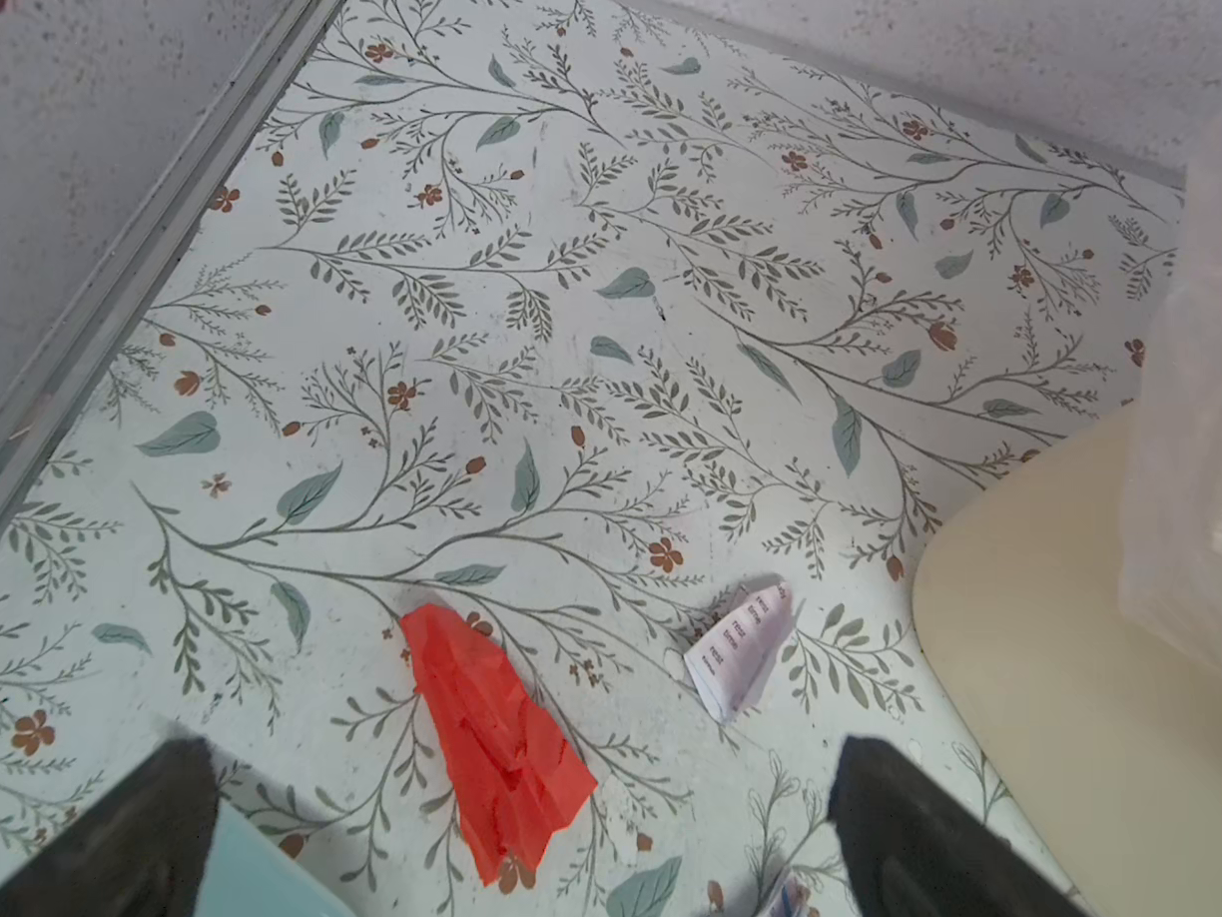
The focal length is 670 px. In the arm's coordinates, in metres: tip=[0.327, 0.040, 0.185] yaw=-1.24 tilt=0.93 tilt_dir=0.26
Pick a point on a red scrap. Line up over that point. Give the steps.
Red scrap: pixel (518, 775)
Going straight down, the gripper lands at: (478, 767)
Gap right in the image: about 0.016 m
Gap up in the image: about -0.003 m
Image right, in the arm's axes = (cos(yaw), sin(yaw)) = (cos(-1.24), sin(-1.24)) = (0.325, -0.946)
Image up, in the arm's axes = (-sin(yaw), cos(yaw)) = (0.946, 0.325)
Move = gap right * image right + gap up * image up = 0.016 * (0.325, -0.946) + (-0.003) * (0.946, 0.325) = (0.002, -0.016) m
Target = tip + move = (0.327, 0.040) + (0.002, -0.016) = (0.329, 0.024) m
Length of the move = sqrt(0.002^2 + (-0.016)^2) = 0.016 m
Lined up already (within 0.02 m)? 0.016 < 0.02, so yes
